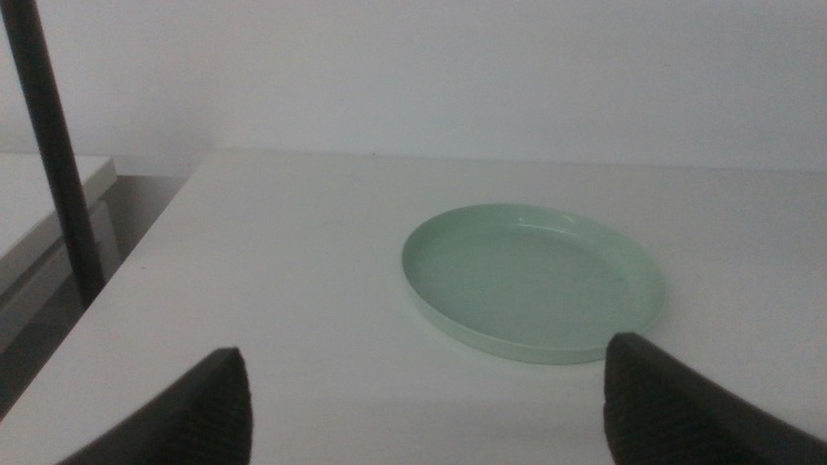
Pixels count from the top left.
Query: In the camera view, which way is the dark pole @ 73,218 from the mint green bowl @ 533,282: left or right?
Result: left
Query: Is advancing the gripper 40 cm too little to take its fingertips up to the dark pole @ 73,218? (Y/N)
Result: N
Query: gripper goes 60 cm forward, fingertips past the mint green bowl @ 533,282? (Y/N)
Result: Y
